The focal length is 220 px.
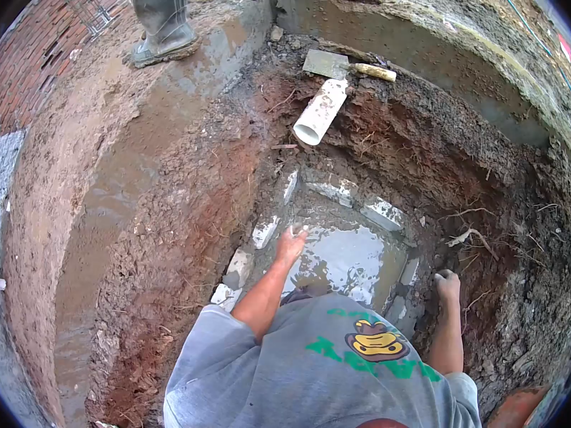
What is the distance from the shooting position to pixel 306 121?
57.3 centimetres

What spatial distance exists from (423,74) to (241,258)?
102.8 cm

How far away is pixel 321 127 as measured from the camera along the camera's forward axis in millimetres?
577

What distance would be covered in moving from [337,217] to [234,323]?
92.6 cm

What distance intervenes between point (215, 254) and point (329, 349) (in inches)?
28.40

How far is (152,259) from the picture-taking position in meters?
0.516

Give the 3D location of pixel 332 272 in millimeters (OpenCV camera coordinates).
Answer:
(254, 314, 1144)

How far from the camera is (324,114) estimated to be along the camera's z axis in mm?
574

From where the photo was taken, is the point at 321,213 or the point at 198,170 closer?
the point at 198,170

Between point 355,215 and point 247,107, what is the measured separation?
2.618ft

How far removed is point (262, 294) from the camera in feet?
1.407

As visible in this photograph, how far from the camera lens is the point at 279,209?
3.596ft

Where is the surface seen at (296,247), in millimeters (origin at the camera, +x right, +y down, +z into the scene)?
(27, 80, 525)

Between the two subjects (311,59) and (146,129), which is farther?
(311,59)

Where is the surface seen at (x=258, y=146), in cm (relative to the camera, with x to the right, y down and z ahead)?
(-10.0, -24.9, 78.9)

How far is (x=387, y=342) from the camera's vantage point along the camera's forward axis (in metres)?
0.272

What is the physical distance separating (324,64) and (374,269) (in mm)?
1018

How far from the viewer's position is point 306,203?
120.6 centimetres

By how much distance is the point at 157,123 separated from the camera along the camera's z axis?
42.7cm

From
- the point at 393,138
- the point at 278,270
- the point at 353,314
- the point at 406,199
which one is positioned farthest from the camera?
the point at 406,199

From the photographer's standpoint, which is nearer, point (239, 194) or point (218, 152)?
point (218, 152)

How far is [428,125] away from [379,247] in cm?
75.5

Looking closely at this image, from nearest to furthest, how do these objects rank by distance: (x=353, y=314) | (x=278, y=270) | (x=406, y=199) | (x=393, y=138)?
(x=353, y=314) → (x=278, y=270) → (x=393, y=138) → (x=406, y=199)
